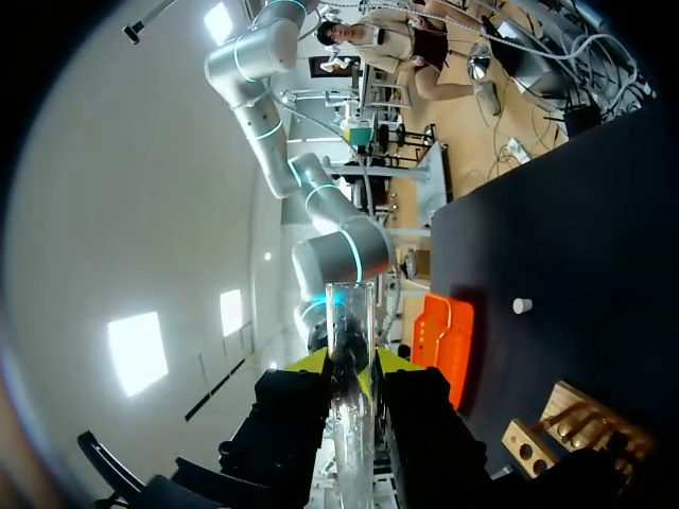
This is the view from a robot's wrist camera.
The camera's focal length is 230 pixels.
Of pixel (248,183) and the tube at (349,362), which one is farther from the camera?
pixel (248,183)
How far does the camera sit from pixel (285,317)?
roughly 17.1ft
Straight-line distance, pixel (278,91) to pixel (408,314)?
roughly 17.9ft
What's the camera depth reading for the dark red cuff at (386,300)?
no dark red cuff visible
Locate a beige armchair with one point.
not in the image
